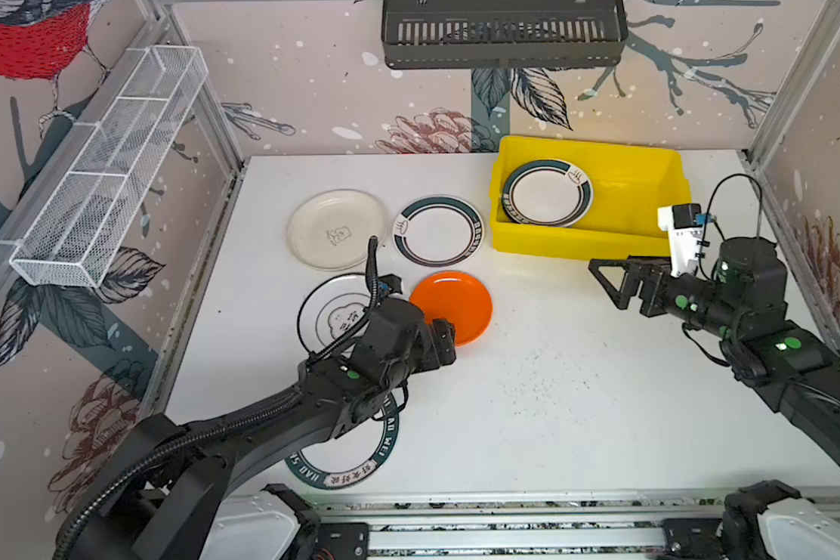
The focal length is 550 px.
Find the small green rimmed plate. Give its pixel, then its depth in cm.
(435, 231), 111.0 cm
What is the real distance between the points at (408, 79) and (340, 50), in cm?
14.9
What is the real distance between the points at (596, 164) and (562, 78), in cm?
19.3
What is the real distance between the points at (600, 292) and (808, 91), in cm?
60.8
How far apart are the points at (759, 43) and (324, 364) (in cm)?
99.7
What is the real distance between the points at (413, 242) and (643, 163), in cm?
51.1
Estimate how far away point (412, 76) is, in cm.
115.4
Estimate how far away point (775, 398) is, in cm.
56.2
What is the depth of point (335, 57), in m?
1.104
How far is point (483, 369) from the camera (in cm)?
92.8
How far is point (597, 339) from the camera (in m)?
0.958
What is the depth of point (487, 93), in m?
1.183
